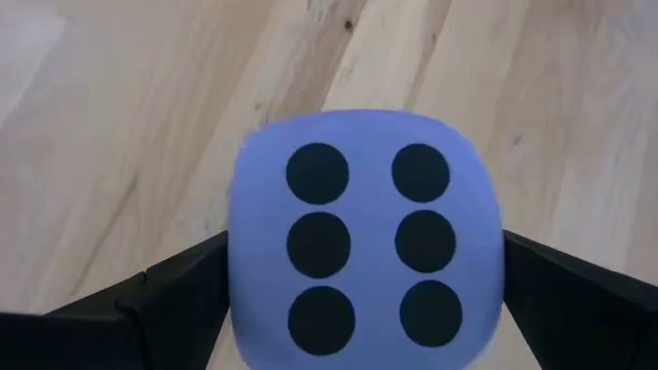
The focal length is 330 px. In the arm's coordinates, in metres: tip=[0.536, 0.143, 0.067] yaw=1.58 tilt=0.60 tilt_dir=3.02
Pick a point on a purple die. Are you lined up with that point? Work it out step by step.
Purple die: pixel (366, 267)
Spot straight below the gripper: (363, 243)
Error right in the picture ≈ -0.004 m
Error up in the picture ≈ -0.008 m
Picture right, in the arm's axes = (cos(yaw), sin(yaw)) = (cos(1.58), sin(1.58)) = (-0.009, 1.000)
Picture up, in the arm's axes = (-sin(yaw), cos(yaw)) = (-1.000, -0.009)
Move = error right * picture right + error up * picture up = -0.004 * (-0.009, 1.000) + (-0.008) * (-1.000, -0.009) = (0.008, -0.004) m
Target = tip + move = (0.536, 0.143) + (0.008, -0.004) = (0.544, 0.139) m
Length of the move = sqrt(0.008^2 + (-0.004)^2) = 0.009 m
Lined up (within 0.02 m)? 0.009 < 0.02, so yes
